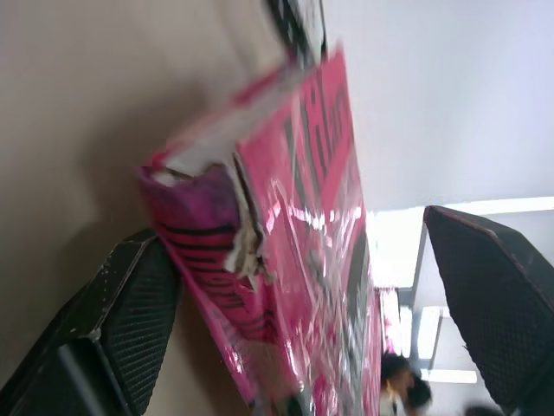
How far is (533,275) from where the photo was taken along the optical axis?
2.45 inches

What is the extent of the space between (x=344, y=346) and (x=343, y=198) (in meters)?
0.068

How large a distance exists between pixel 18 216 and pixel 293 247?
0.063 meters

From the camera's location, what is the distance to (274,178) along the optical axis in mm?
84

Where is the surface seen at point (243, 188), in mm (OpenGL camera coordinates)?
(-7, 4, -70)

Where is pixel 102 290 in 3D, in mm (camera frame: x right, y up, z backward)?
(-33, -15, -64)

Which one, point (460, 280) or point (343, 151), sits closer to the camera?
point (460, 280)

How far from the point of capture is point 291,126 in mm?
99

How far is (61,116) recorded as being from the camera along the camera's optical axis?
82mm

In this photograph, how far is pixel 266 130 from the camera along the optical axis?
81 millimetres

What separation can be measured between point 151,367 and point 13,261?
0.117 feet

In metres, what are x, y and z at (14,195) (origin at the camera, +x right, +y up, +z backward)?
(-0.054, 0.003, -0.069)

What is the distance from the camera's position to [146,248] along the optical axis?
0.074 metres

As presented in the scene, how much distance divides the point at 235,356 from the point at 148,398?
1.05 inches

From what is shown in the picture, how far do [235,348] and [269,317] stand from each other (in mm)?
16

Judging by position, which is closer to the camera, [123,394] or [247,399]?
[123,394]

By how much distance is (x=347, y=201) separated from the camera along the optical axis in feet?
0.570

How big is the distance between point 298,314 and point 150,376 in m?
0.043

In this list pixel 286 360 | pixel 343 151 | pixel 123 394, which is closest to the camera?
pixel 123 394

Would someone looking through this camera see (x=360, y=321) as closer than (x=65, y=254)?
No

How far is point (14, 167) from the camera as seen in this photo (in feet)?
0.229

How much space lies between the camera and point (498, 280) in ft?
0.226

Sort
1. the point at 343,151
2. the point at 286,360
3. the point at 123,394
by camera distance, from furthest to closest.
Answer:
the point at 343,151, the point at 286,360, the point at 123,394
